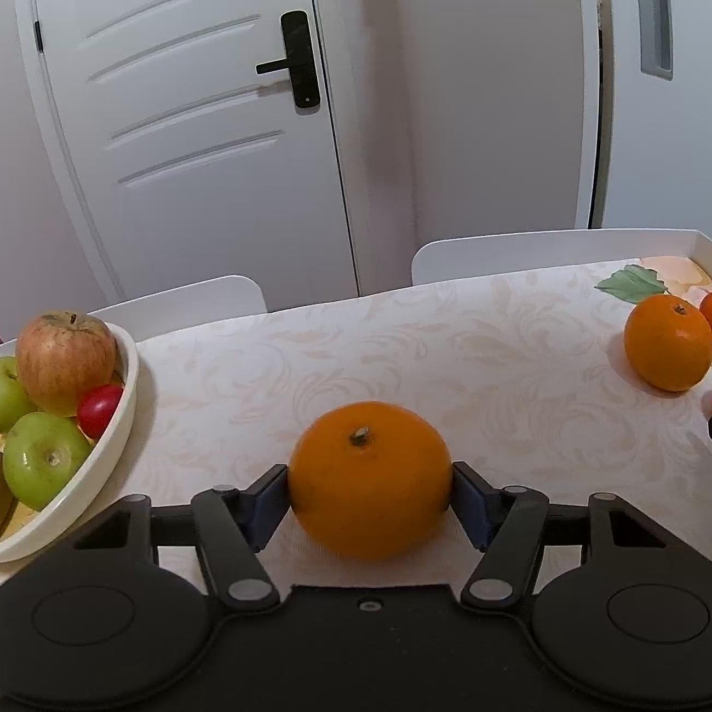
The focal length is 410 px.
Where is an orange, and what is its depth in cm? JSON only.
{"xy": [368, 470], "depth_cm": 12.2}
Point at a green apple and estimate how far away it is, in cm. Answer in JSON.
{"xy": [46, 448], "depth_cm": 14.6}
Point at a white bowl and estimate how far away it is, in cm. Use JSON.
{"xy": [49, 522], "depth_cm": 13.5}
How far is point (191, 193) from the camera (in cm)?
97.7
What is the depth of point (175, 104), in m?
0.797
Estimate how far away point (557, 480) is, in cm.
16.4
